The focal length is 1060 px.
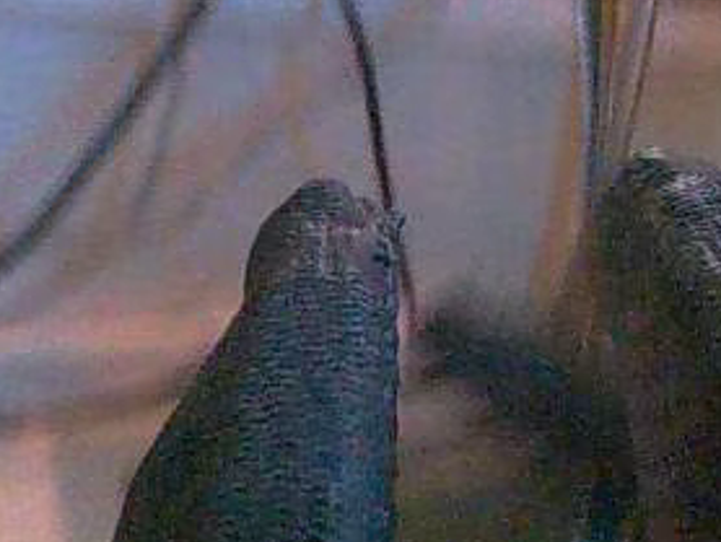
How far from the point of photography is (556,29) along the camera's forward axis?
548mm

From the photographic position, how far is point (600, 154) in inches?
22.16

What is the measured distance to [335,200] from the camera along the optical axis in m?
0.10

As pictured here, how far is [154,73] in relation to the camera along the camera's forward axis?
0.46 m

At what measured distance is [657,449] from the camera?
79 millimetres

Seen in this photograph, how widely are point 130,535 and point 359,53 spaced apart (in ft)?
1.33

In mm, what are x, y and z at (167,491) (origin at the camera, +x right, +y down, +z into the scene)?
(-12, 14, 67)

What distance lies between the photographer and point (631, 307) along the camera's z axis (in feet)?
0.29

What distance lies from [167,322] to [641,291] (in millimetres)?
469

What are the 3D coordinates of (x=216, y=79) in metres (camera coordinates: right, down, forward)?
(-0.067, -0.088, 0.482)

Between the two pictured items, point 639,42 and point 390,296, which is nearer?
point 390,296

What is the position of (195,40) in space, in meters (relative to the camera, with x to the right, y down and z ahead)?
(-0.075, -0.104, 0.470)

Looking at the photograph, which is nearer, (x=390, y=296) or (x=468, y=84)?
(x=390, y=296)

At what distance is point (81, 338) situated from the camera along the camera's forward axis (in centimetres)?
52.1

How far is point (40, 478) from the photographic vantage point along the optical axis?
0.47m

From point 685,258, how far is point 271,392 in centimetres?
3.5

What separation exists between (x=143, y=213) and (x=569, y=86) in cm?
24.4

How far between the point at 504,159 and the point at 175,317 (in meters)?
0.20

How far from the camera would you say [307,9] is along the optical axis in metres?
0.48
